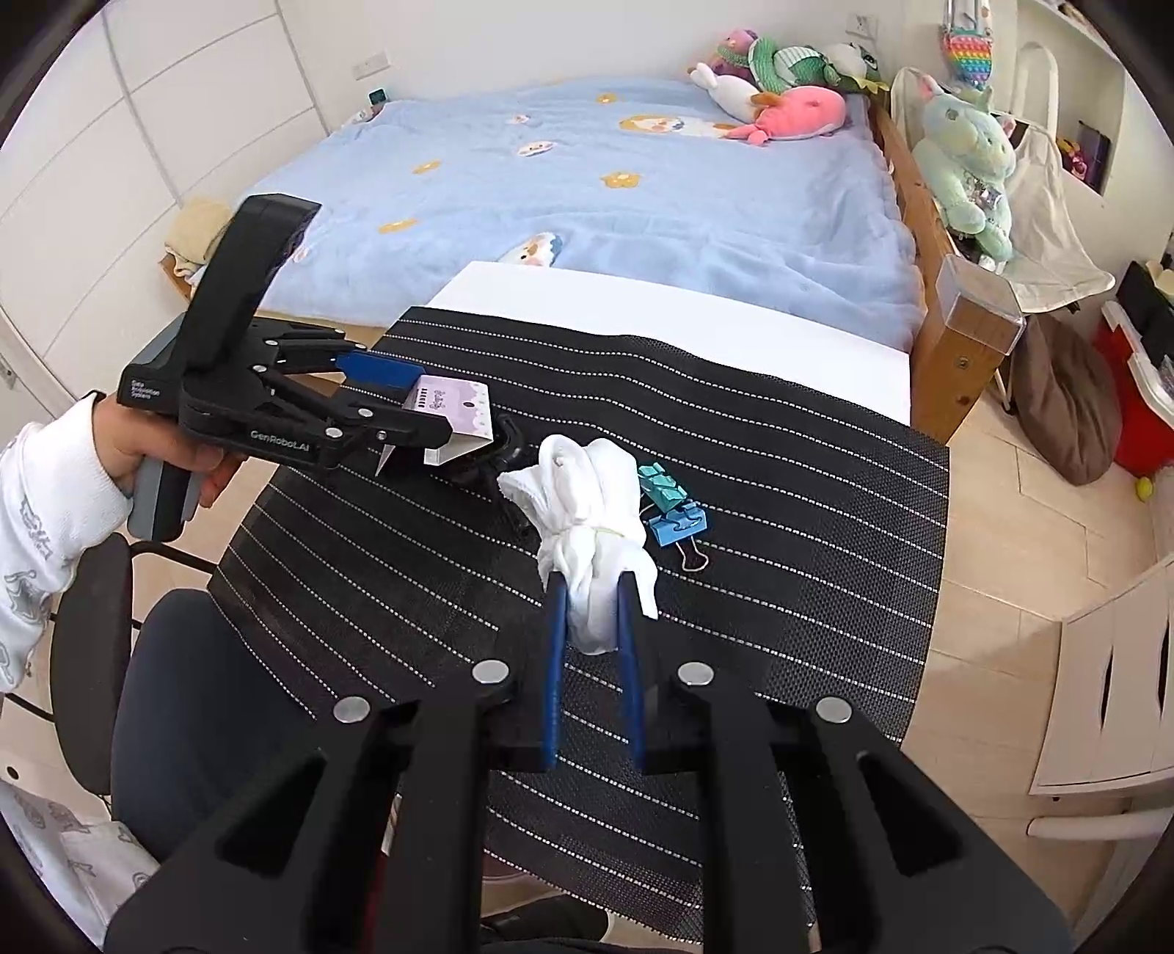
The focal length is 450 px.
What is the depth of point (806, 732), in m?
0.064
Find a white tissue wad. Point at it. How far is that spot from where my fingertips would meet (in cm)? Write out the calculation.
Where the fingertips would meet: at (590, 601), depth ≈ 12.9 cm
White tissue wad: at (588, 492), depth ≈ 13.6 cm
Ahead = object depth − fingertip depth = 13.6 − 12.9 = 0.7 cm
Right of the fingertips ≈ -0.1 cm
Down from the fingertips ≈ -3.2 cm
Total distance = √(ahead² + right² + down²) = √(0.7² + (-0.1)² + (-3.2)²) = 3.3 cm
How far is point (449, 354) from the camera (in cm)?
32.1
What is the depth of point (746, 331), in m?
0.289
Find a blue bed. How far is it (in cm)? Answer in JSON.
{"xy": [588, 191], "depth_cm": 60.1}
